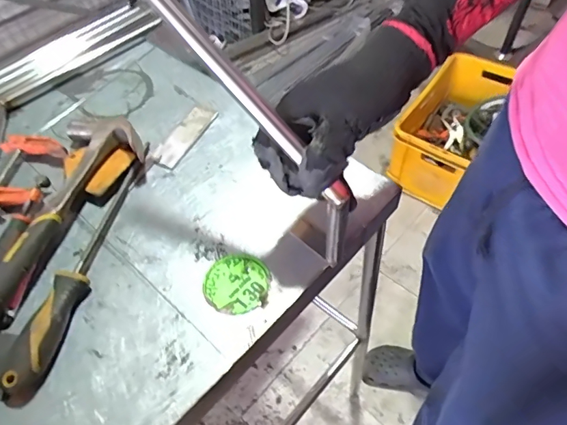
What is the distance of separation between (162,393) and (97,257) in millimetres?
166

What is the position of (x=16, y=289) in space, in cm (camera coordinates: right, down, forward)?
(-25.4, 7.3, 41.6)

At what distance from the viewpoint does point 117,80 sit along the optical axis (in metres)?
0.657

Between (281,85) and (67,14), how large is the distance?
42.35 inches

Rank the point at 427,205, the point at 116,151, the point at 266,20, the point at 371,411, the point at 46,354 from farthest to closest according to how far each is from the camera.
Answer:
the point at 266,20 > the point at 427,205 > the point at 371,411 > the point at 116,151 > the point at 46,354

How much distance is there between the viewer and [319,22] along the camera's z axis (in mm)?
2417

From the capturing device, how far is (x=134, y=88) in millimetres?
641

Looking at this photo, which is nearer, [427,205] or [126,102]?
[126,102]

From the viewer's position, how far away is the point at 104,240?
47.5 centimetres

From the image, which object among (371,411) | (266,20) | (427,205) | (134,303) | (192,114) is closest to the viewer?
(134,303)

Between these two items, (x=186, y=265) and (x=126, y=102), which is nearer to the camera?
(x=186, y=265)

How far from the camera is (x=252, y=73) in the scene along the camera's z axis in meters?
2.161

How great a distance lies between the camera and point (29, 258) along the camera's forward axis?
0.433 meters

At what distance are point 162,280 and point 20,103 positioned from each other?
37.5 centimetres

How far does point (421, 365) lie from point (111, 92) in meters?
0.950

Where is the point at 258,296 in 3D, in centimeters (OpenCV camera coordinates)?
(-2.4, 8.1, 42.9)

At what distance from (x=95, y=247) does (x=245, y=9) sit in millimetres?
2139

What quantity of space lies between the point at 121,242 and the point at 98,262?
0.102ft

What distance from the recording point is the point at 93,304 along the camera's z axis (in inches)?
17.12

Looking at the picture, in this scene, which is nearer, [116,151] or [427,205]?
[116,151]

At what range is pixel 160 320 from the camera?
16.53 inches

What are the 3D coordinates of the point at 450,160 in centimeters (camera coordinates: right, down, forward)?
(55.4, -17.1, 147.9)

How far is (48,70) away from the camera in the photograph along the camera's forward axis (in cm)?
64.1
